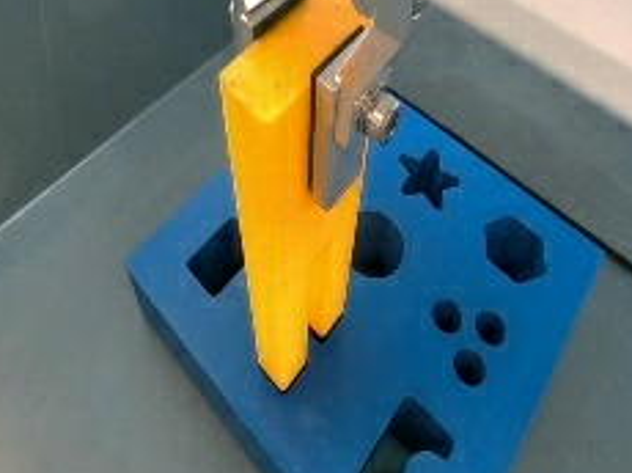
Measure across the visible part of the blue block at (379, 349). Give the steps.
Actual size: about 24.5 cm
Edge pixels: (245, 450), (557, 216)
Apparent size = sqrt((557 - 245)^2 + (450 - 216)^2) = 390 px
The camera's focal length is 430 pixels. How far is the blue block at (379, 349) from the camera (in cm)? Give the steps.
Distance = focal length * actual size / apparent size = 430 * 24.5 / 390 = 27.0 cm
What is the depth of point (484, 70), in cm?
38.1
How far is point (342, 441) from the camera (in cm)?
22.9
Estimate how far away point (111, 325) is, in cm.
31.2
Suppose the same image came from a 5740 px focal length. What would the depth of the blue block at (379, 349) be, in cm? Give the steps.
Distance = focal length * actual size / apparent size = 5740 * 24.5 / 390 = 360.6 cm
